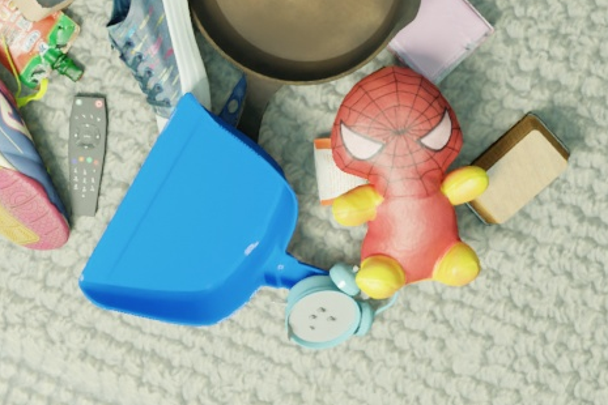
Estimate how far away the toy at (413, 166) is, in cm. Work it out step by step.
Opposite edges: (389, 65), (389, 297)
Physical span ≈ 22.2 cm
Apparent span = 297 - 65 = 232 px
Focal length ≈ 1200 px
Depth = focal length × physical span / apparent span = 1200 × 22.2 / 232 = 114.8 cm
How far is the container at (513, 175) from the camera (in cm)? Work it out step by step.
Opposite edges: (471, 209), (554, 135)
Physical span ≈ 10.9 cm
Apparent span = √((554 - 471)² + (209 - 135)²) = 111 px
Depth = focal length × physical span / apparent span = 1200 × 10.9 / 111 = 117.8 cm
